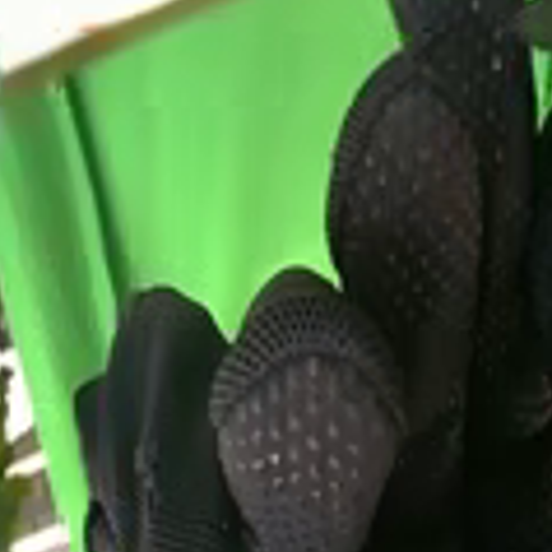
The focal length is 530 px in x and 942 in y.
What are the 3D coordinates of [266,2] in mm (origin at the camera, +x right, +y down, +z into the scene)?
(-14, -336, 1185)

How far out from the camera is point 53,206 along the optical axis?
1.277 m

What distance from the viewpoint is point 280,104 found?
1.203 metres

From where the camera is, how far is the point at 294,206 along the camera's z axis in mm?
1221

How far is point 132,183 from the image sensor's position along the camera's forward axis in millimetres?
1283

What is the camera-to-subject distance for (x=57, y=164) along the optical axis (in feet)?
4.182

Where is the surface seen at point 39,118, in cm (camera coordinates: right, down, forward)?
(-50.9, -19.2, 125.8)

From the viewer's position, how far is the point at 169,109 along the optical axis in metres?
1.257

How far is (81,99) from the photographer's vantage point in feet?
4.205

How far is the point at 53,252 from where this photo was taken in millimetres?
1281

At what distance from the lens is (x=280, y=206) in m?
1.228

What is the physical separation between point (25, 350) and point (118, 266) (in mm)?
227

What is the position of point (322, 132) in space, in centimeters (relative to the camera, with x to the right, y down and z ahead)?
(10.8, -18.1, 118.7)

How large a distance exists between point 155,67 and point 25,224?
0.345m

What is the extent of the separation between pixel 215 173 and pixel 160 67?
0.180 metres
